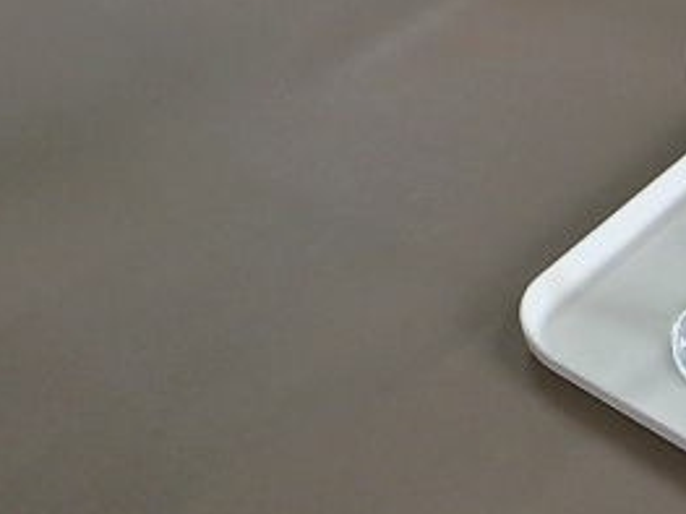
**How far away does the point at (374,134) sit from the point where this was shot? (Unit: cm)**
63.0cm

**How far off is the point at (241,220) from whoever took this picture? (Unit: cm)**
58.8cm

**the depth at the point at (76,84)? (Unit: cm)**
69.4cm

**How far is the point at (447,429) from me, looking through this camera? (Unit: cm)**
47.9cm

**The point at (588,32) is how far from the camera? (Unit: cm)**
68.5cm

**Q: distance between the point at (311,139) and the point at (588,32)? (Unit: cm)**
18.0cm

